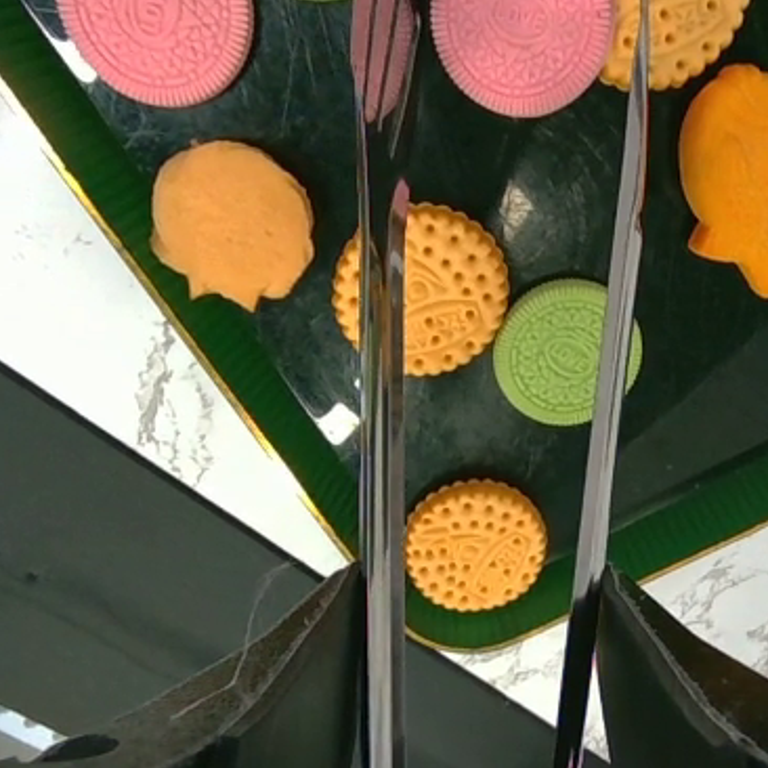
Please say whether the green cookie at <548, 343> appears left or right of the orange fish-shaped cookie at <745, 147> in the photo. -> Left
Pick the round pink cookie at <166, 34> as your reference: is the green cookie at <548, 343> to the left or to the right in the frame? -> Right
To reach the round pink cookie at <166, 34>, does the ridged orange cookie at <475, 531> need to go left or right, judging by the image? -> Left
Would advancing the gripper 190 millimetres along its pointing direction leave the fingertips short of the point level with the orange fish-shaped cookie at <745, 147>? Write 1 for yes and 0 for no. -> 0
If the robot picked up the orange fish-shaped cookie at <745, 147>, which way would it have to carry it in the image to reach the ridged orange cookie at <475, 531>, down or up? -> Down
